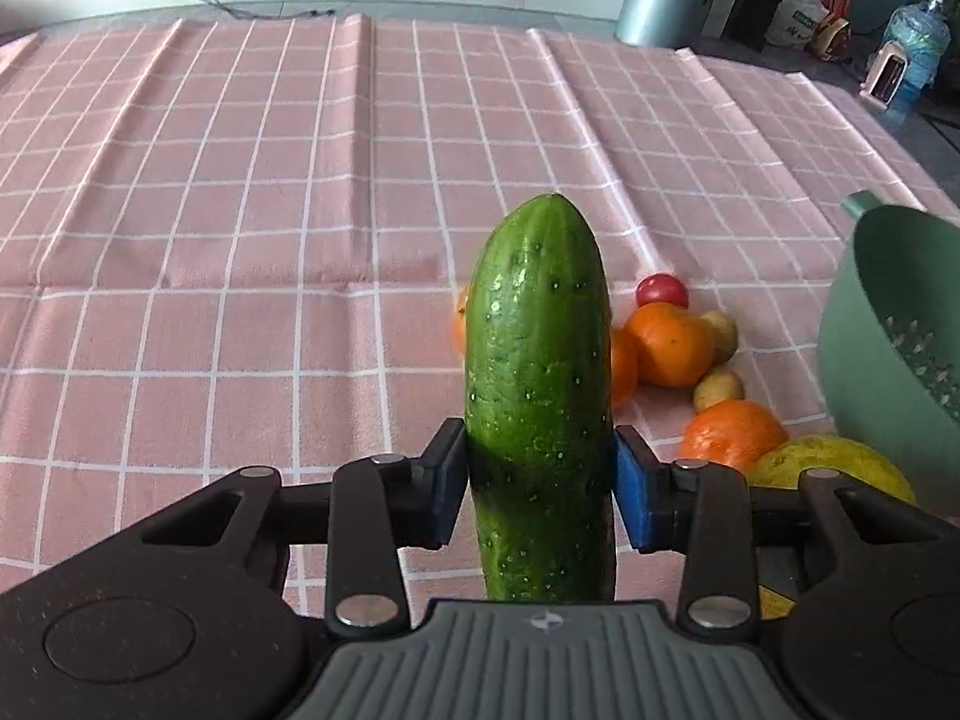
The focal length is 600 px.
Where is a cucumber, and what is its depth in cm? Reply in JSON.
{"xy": [540, 418], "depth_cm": 12.6}
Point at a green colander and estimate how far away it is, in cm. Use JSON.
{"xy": [946, 367], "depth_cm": 34.6}
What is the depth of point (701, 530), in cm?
7.9
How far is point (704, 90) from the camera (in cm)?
55.2
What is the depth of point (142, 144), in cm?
32.7
